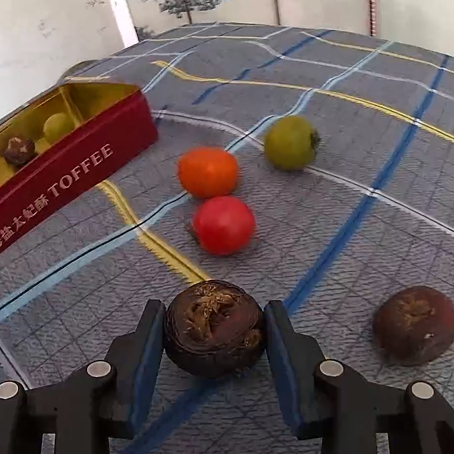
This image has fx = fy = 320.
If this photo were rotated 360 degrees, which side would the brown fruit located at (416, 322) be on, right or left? right
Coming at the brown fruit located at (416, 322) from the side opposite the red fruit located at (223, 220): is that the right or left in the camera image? right
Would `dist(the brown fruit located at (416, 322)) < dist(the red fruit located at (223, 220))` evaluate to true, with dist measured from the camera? yes
